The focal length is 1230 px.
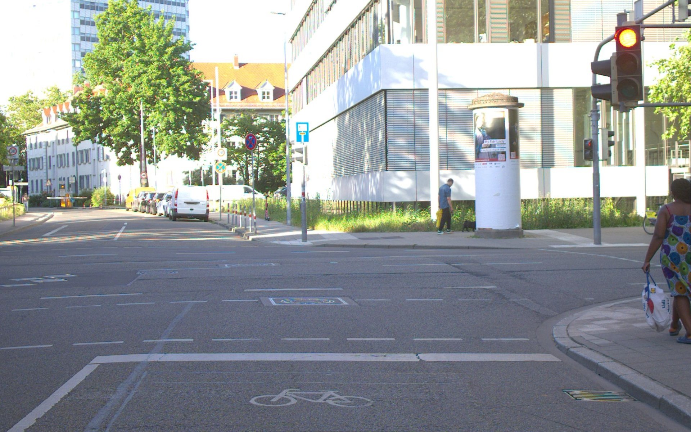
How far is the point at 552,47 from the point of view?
47.5m

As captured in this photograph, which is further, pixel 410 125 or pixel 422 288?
pixel 410 125

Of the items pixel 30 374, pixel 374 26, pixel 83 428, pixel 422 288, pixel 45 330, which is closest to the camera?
pixel 83 428

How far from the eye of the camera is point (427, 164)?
47.2m

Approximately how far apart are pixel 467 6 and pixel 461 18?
570 mm

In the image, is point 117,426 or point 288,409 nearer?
point 117,426

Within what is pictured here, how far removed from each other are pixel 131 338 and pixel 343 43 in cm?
5191

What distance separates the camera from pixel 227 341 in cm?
1270

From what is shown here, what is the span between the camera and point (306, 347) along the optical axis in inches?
477

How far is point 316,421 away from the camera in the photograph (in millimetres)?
8339

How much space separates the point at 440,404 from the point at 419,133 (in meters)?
38.4

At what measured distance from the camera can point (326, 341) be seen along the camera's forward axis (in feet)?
41.5

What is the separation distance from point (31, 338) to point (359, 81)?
44485 millimetres

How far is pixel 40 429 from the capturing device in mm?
8189

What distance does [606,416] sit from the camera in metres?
8.75

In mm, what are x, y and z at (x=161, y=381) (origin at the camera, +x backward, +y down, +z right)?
(-10118, 1383, -1490)

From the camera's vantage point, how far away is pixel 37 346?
1280 cm

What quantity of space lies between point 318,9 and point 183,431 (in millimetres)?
71129

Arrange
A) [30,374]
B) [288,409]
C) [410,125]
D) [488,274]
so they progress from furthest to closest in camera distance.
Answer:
[410,125], [488,274], [30,374], [288,409]

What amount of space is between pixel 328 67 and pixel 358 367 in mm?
64117

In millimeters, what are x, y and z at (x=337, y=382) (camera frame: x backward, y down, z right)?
(-10137, 1394, -48)

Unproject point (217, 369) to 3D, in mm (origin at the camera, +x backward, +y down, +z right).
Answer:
(-10715, 1358, -1092)

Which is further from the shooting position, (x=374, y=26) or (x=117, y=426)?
(x=374, y=26)
